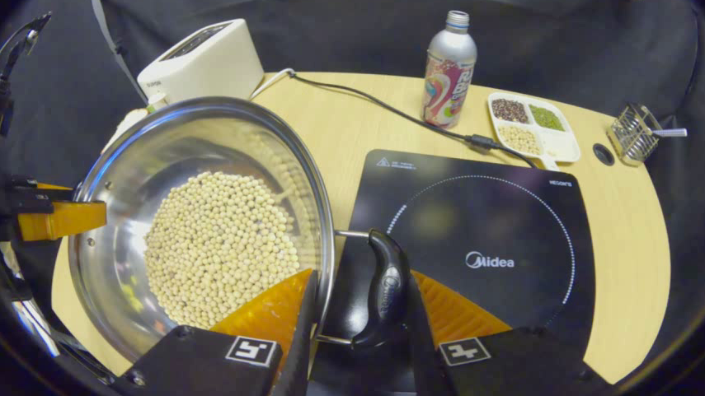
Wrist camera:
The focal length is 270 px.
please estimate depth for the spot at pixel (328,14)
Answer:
42.0 cm
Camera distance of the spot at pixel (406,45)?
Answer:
47.2 cm
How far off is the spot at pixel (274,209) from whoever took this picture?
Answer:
21.7 cm
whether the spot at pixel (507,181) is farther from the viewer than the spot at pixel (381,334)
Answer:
yes
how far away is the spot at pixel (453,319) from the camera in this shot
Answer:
9.0 cm
